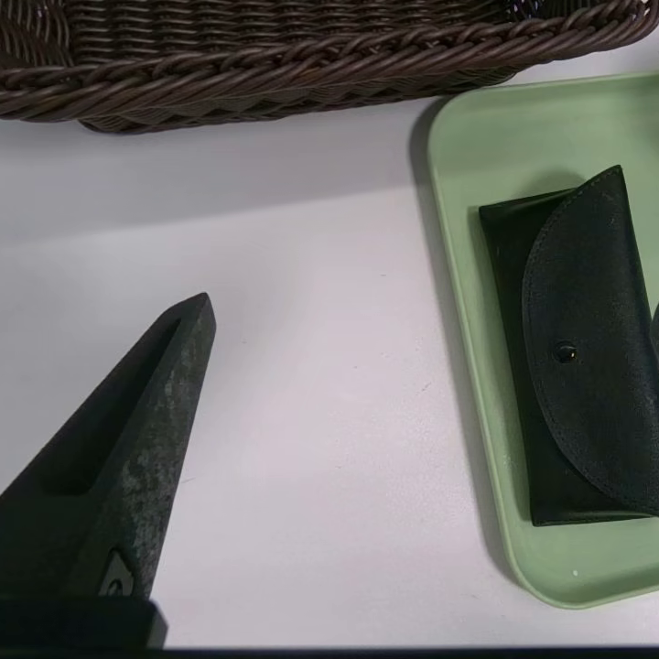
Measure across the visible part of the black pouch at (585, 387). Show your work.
Physical span ≈ 16.1 cm
Edge pixels: (546, 195), (613, 519)
Apparent span = √((613 - 546)² + (519 - 195)²) = 331 px
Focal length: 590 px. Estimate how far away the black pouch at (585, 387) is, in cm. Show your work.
Distance = focal length × physical span / apparent span = 590 × 16.1 / 331 = 28.7 cm
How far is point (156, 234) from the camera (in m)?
0.297
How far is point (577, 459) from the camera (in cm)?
27.0
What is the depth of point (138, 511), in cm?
8.3
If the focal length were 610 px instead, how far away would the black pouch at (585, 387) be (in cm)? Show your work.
Distance = focal length × physical span / apparent span = 610 × 16.1 / 331 = 29.7 cm
